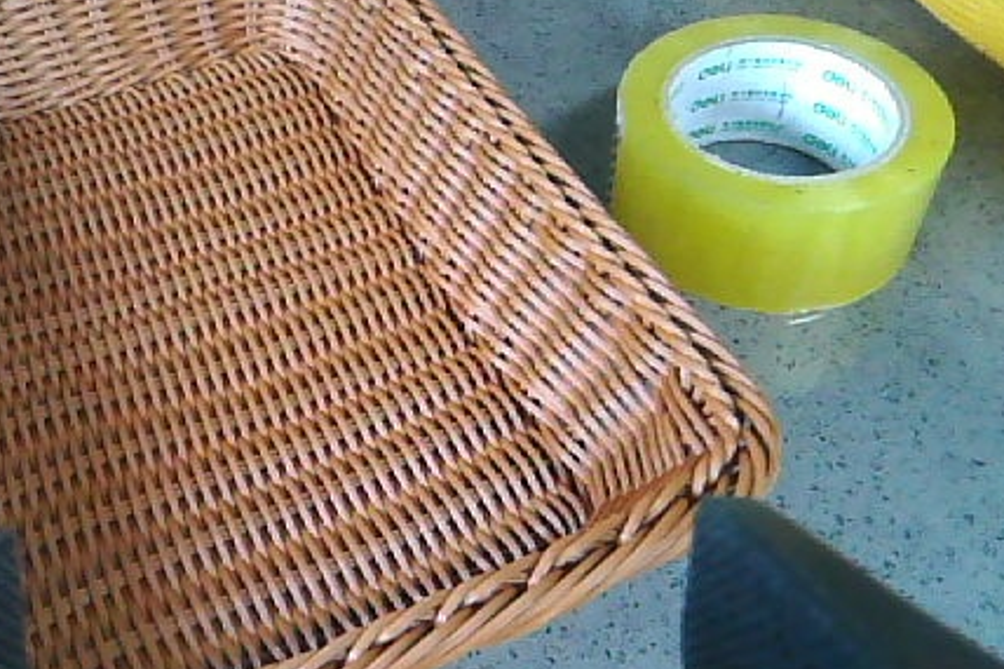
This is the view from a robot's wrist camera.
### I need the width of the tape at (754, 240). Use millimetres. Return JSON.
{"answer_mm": 106}

